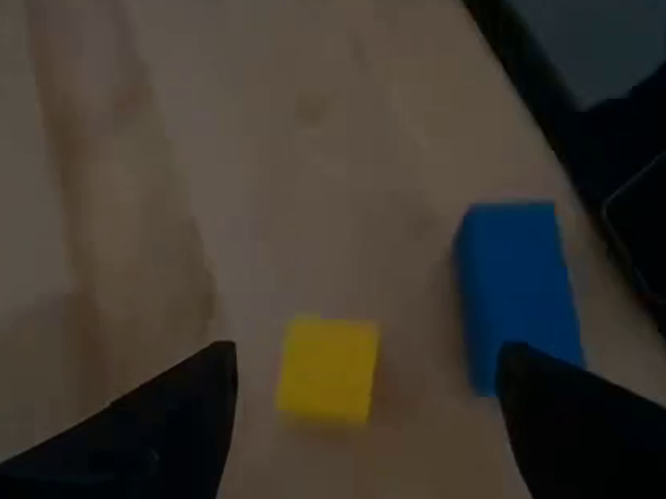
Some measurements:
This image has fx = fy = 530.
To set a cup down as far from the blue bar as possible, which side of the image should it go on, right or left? Left.
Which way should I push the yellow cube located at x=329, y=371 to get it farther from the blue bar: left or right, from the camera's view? Left.
